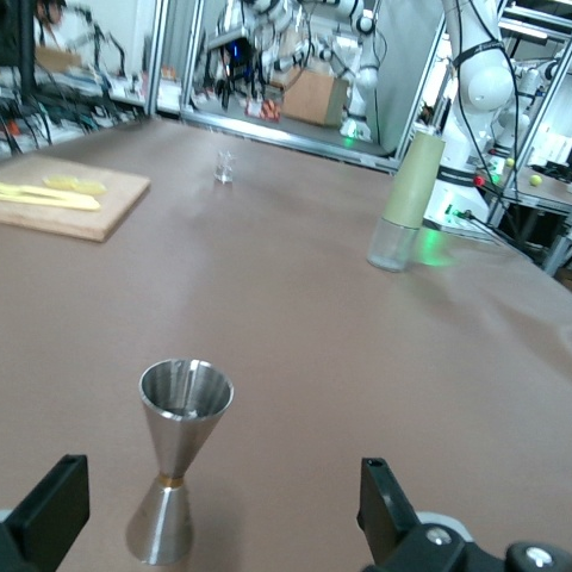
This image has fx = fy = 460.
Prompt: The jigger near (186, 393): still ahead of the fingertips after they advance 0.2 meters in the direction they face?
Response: no

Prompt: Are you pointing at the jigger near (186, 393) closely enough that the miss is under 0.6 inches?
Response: no

